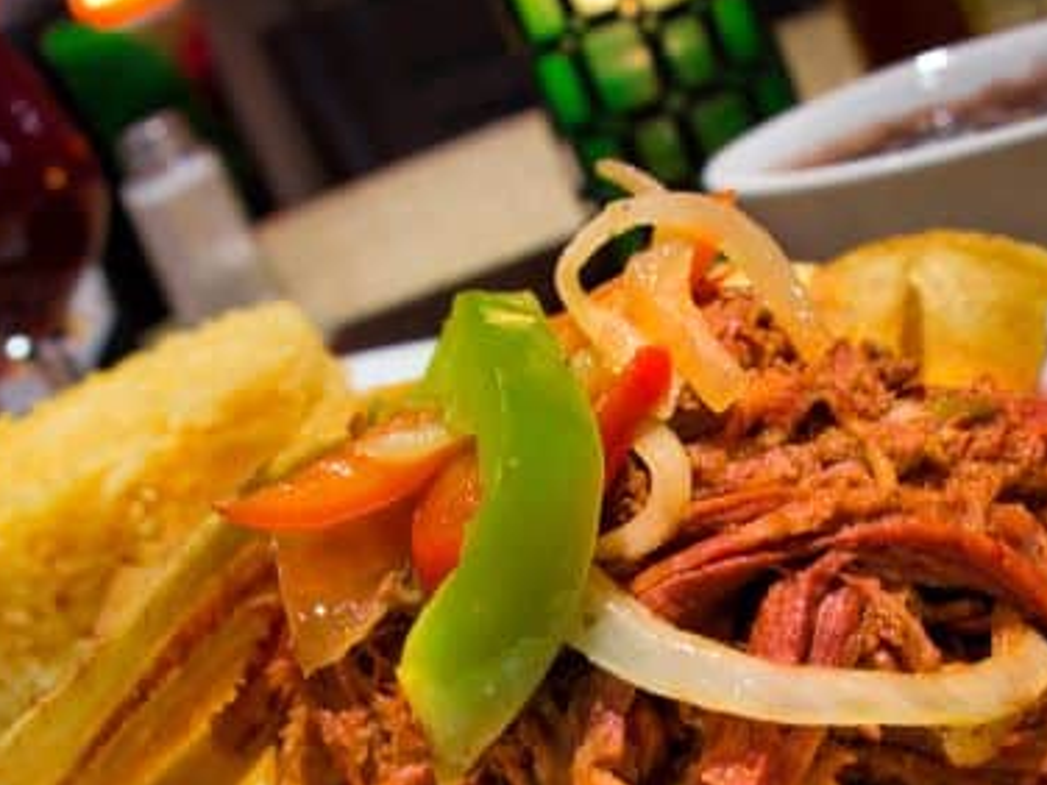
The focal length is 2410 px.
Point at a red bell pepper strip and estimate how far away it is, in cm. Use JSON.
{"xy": [352, 480], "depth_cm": 33.1}
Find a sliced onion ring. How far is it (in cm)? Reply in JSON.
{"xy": [806, 688], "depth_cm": 29.7}
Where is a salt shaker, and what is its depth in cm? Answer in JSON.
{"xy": [190, 221], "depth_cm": 75.6}
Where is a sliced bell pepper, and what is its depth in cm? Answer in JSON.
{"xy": [508, 527], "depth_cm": 30.5}
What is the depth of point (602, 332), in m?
0.338
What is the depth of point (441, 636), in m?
0.309
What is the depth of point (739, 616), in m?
0.320
